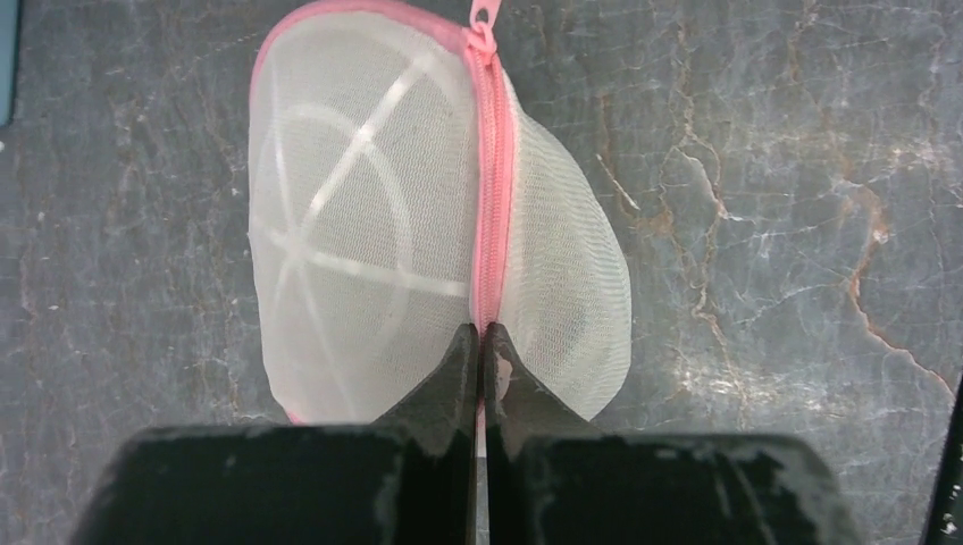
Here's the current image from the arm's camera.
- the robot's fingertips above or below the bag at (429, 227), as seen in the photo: below
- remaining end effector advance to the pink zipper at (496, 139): 37 millimetres
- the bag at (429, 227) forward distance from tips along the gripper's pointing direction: 24 millimetres
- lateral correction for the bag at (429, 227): left
